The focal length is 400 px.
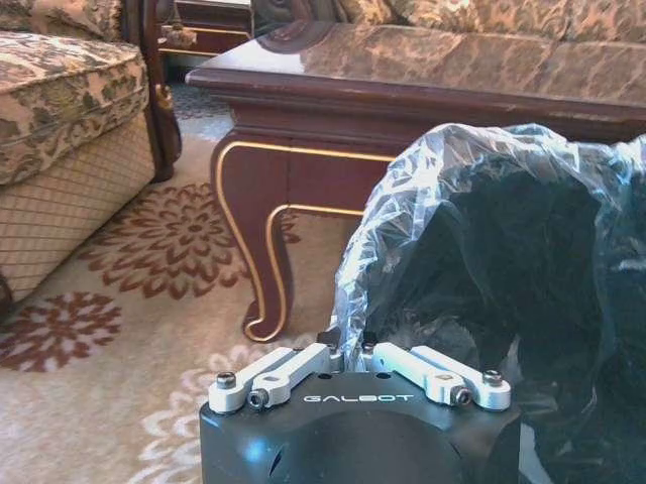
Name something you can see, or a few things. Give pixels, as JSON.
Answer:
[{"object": "bin", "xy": [525, 301]}]

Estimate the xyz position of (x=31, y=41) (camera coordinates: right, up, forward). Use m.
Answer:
(-0.603, 0.426, 0.815)

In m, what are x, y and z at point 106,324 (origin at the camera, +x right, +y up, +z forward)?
(-0.455, -0.160, 0.826)

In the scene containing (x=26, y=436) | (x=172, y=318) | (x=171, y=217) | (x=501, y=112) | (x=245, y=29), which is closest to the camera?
(x=501, y=112)

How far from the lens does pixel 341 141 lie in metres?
0.540

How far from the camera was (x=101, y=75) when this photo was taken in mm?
805

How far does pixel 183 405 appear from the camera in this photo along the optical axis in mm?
689

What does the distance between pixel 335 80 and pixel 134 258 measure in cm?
76.3

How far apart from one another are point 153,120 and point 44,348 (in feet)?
2.312

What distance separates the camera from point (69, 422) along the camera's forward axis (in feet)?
2.119

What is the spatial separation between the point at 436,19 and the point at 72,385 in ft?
5.707

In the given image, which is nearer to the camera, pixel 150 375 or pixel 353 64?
pixel 353 64

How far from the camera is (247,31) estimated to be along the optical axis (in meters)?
1.555

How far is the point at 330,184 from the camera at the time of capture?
23.06 inches

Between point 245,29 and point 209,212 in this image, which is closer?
point 209,212

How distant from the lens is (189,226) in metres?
1.148

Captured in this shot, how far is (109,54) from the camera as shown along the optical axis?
33.83 inches

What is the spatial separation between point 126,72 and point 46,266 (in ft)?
1.514
